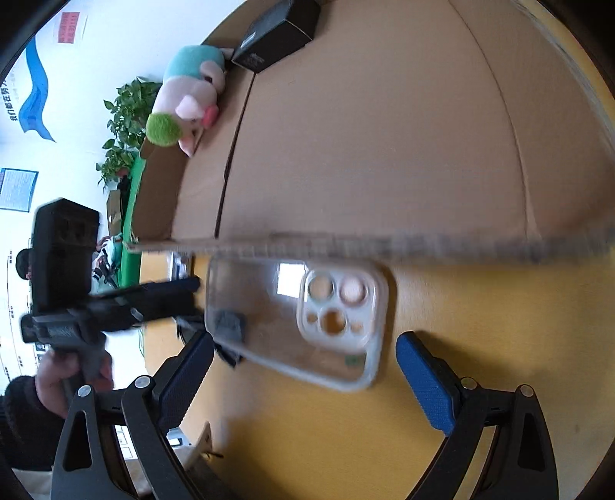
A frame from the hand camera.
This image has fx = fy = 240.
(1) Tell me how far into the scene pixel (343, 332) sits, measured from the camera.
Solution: 12.7cm
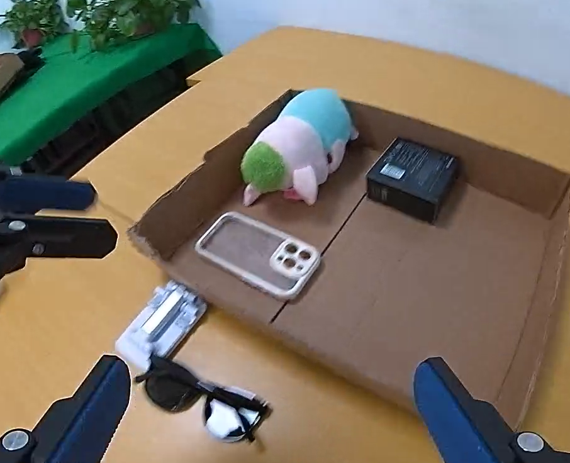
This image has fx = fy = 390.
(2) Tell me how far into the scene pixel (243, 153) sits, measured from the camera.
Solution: 52.4cm
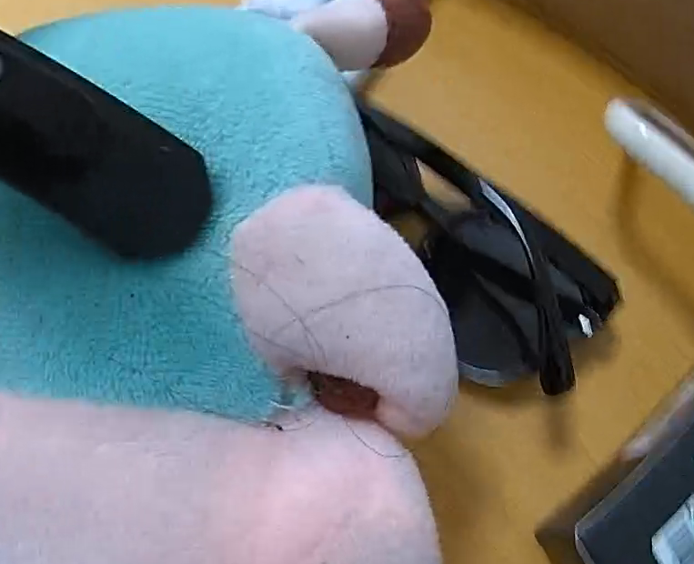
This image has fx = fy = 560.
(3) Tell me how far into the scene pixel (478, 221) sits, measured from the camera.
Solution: 18.1cm
